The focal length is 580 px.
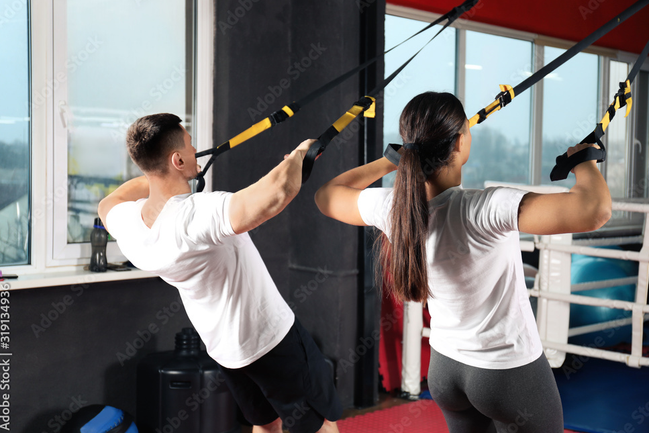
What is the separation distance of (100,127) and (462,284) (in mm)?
2244

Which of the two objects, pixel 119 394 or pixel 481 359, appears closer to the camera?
pixel 481 359

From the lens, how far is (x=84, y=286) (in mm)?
2811

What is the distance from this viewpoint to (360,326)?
3.33m

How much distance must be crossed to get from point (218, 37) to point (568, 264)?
2.36m

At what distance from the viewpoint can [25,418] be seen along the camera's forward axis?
8.71 ft

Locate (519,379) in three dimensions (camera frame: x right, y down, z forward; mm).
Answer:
(446, 374, 1325)

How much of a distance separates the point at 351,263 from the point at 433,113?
6.82 feet

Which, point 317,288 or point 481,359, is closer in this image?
point 481,359

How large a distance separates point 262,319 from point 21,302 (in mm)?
1406

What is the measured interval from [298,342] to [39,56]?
6.16ft

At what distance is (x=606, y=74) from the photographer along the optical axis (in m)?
5.54

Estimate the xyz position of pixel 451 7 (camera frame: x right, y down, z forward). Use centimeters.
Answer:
(92, -151, 417)

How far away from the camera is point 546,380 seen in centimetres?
134

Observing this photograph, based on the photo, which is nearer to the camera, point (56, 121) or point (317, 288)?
point (56, 121)

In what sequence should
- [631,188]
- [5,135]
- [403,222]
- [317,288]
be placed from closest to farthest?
[403,222], [5,135], [317,288], [631,188]

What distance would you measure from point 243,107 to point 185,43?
1.52 feet

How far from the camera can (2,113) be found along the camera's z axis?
2.65m

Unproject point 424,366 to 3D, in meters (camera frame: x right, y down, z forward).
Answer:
(0.63, 0.95, 3.65)

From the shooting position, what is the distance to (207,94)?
3232mm

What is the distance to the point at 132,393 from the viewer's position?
3.00 meters

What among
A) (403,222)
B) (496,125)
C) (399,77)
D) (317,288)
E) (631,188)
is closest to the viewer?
(403,222)

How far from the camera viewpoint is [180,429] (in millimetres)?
2700
